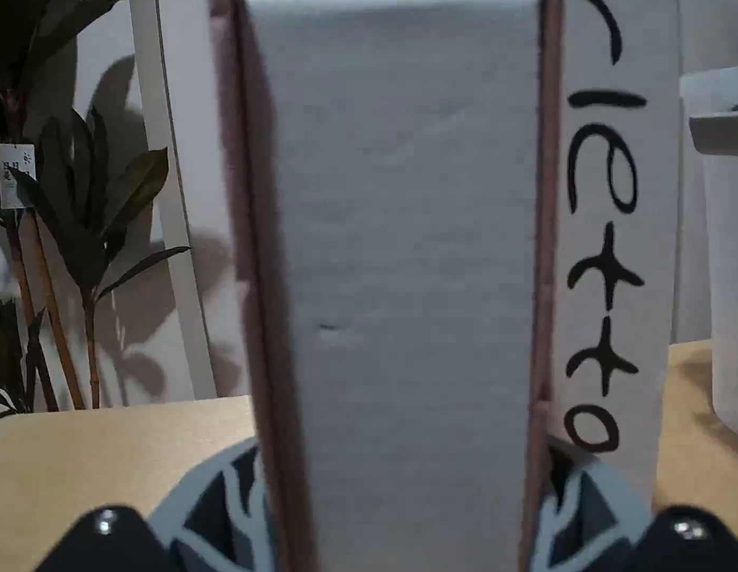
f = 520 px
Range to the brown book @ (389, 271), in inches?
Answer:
3.0
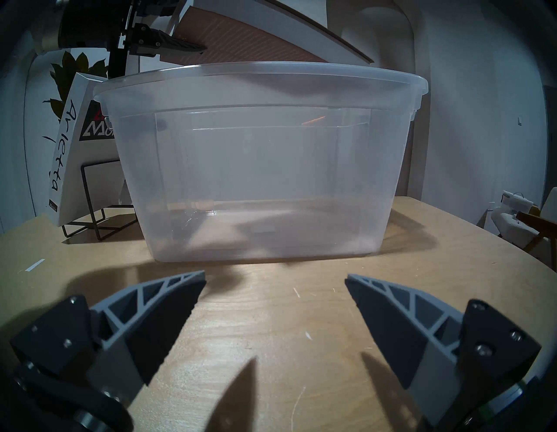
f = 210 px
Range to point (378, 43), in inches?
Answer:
54.2
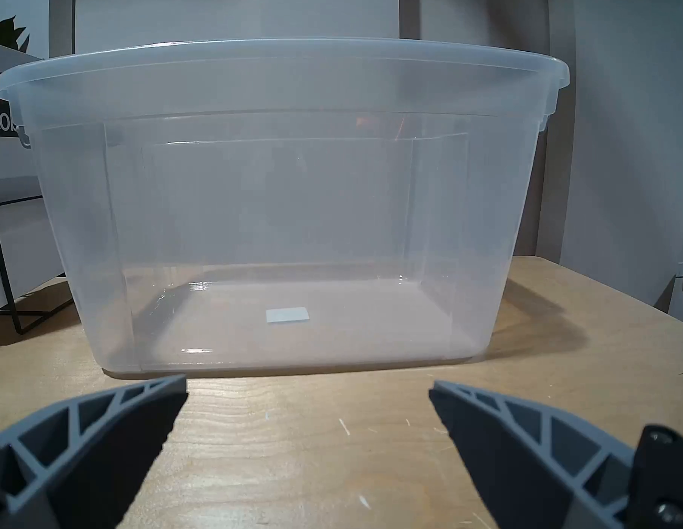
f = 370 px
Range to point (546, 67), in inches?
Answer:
8.6
